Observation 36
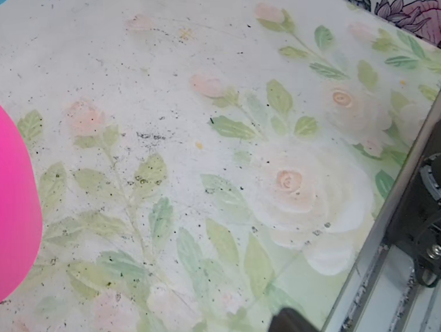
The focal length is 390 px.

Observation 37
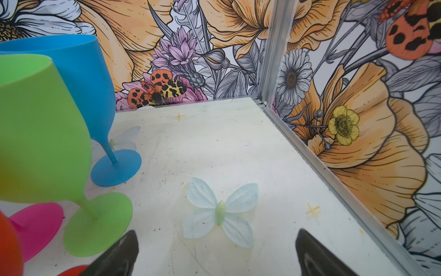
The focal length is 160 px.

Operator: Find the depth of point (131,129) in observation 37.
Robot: I'd say 0.331 metres.
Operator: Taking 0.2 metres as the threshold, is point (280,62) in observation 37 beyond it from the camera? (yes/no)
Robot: yes
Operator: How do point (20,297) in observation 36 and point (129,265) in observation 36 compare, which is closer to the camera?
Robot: I'd say point (20,297) in observation 36.
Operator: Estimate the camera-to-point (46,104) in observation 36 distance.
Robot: Depth: 0.403 metres.
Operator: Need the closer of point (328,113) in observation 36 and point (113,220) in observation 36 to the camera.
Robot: The nearer one is point (113,220) in observation 36.
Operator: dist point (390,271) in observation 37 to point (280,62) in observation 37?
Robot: Straight line: 0.413 metres.
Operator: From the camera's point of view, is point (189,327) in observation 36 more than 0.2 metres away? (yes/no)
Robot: yes
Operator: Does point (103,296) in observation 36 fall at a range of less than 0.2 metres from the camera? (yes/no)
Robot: no
